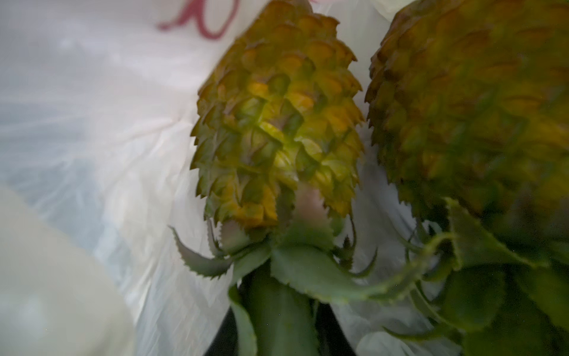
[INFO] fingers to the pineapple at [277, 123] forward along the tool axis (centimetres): 0.9
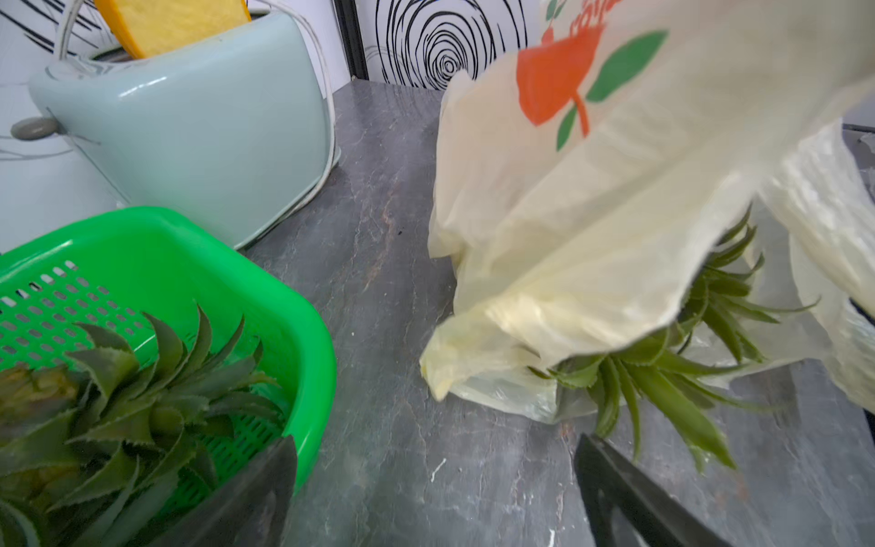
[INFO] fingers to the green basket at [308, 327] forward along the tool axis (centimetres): 7.1
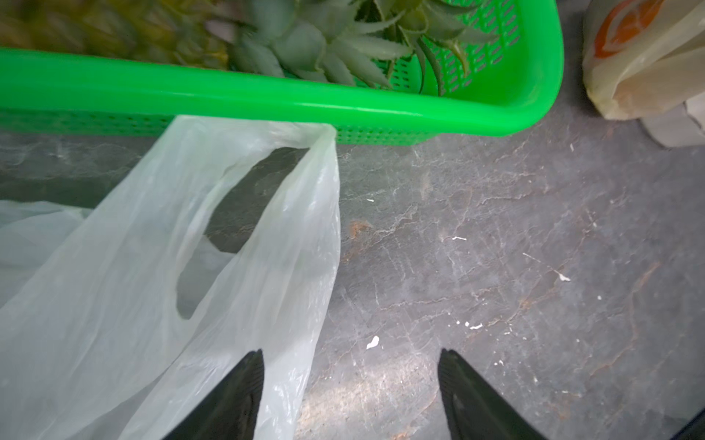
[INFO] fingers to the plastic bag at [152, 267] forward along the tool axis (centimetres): 3.4
